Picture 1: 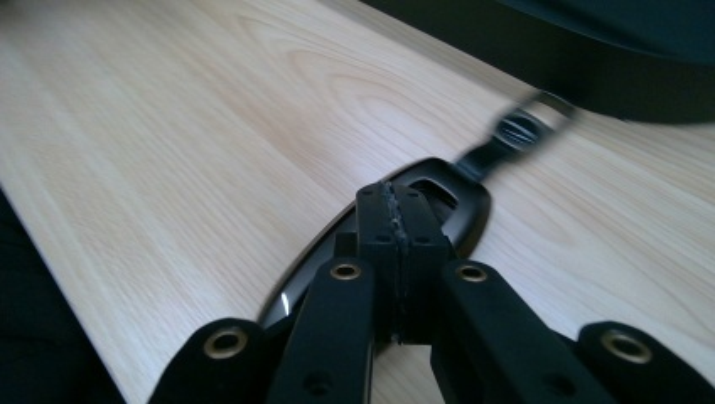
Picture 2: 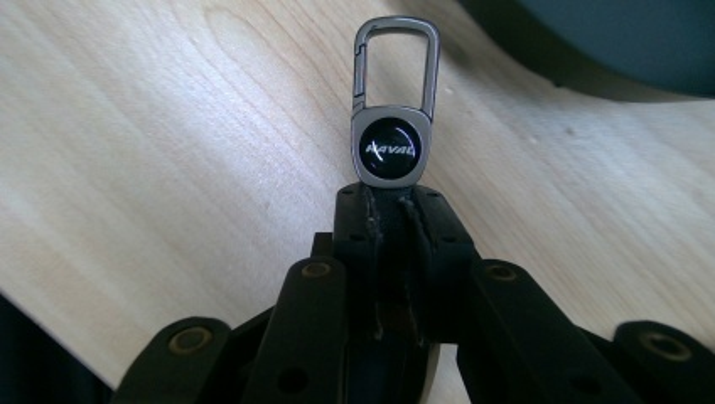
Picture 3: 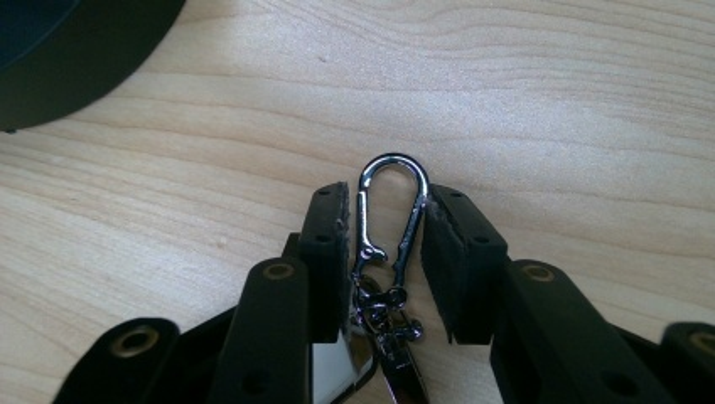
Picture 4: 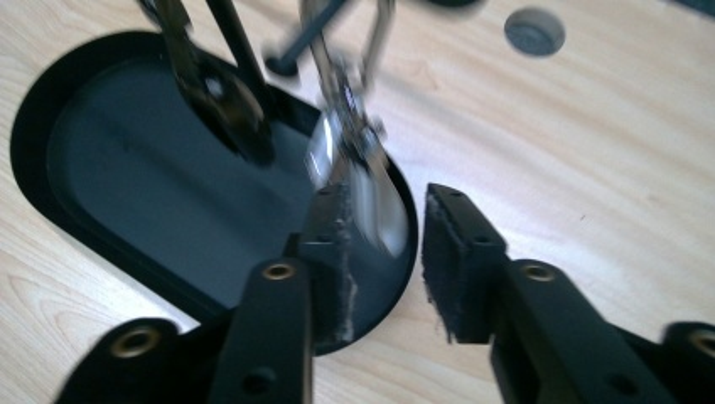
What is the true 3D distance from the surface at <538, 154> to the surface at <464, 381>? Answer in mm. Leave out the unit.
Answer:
169
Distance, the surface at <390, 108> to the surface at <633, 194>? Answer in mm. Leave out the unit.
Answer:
187
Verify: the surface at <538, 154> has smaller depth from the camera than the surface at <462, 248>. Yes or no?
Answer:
no
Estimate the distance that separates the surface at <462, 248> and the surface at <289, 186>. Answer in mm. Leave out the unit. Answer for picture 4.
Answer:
205
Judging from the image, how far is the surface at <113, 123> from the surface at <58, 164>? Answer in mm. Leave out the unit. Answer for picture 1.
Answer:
28
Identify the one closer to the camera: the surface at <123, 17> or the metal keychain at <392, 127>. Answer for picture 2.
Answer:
metal keychain at <392, 127>
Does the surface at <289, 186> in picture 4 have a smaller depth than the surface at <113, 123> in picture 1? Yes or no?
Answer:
no
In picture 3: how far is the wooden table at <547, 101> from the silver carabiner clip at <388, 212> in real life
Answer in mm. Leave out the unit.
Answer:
61
